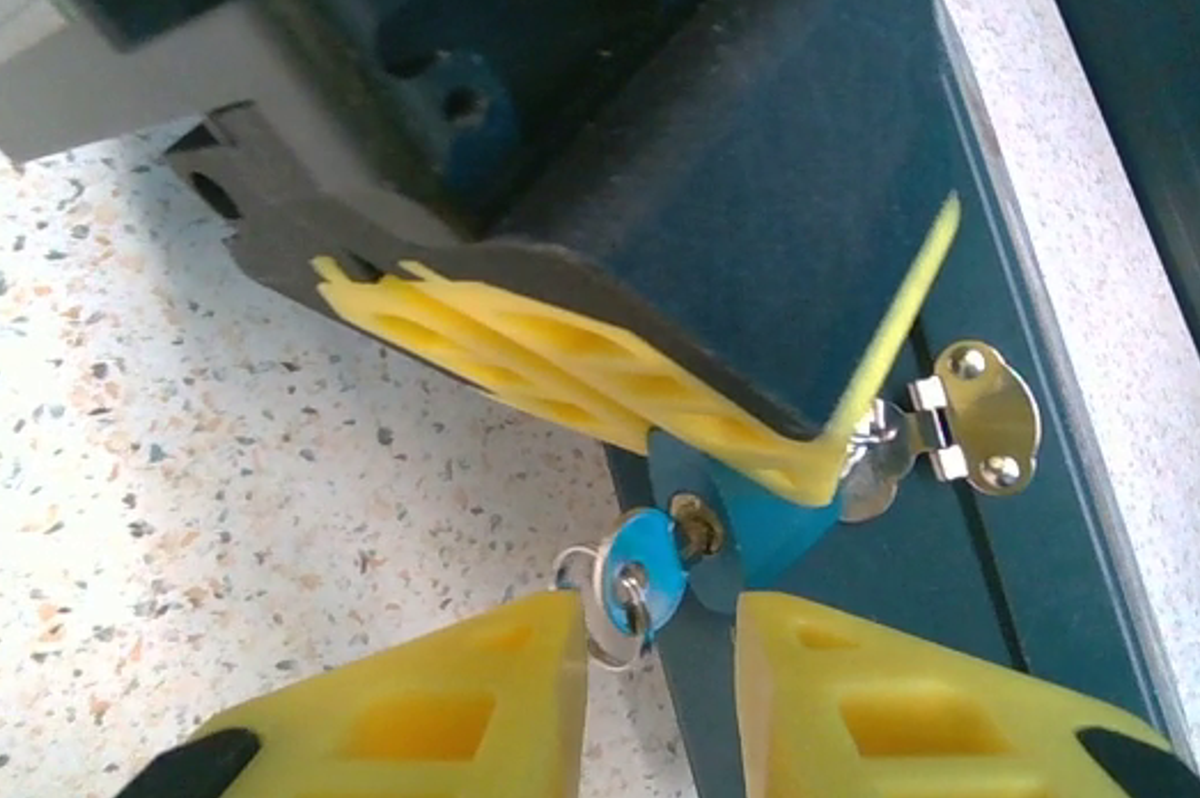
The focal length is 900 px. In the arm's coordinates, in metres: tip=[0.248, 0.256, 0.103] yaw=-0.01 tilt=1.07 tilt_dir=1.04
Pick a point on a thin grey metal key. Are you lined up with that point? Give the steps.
Thin grey metal key: pixel (636, 597)
Going straight down, the gripper lands at: (623, 638)
Gap right in the picture ≈ 0.002 m
Gap up in the picture ≈ 0.004 m
Picture right, in the arm's axes = (cos(yaw), sin(yaw)) = (cos(-0.01), sin(-0.01)) = (1.000, -0.010)
Picture up, in the arm's axes = (-sin(yaw), cos(yaw)) = (0.010, 1.000)
Move = gap right · picture right + gap up · picture up = 0.002 · (1.000, -0.010) + 0.004 · (0.010, 1.000) = (0.002, 0.004) m
Target = tip + move = (0.248, 0.256) + (0.002, 0.004) = (0.250, 0.260) m
Length of the move = √(0.002² + 0.004²) = 0.004 m
Lined up (within 0.02 m)? 0.004 < 0.02, so yes
